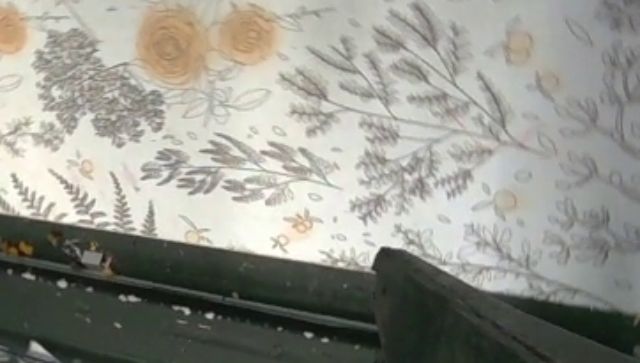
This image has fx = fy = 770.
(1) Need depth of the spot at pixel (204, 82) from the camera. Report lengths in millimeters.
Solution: 384 mm.
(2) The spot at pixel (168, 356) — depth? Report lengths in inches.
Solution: 17.6 in.
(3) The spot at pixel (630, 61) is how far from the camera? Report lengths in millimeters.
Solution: 329 mm.
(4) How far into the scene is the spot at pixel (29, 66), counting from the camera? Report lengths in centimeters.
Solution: 41.1 cm.
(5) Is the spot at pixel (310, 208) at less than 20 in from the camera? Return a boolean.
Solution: True
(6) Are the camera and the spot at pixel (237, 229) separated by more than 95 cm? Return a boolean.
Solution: False
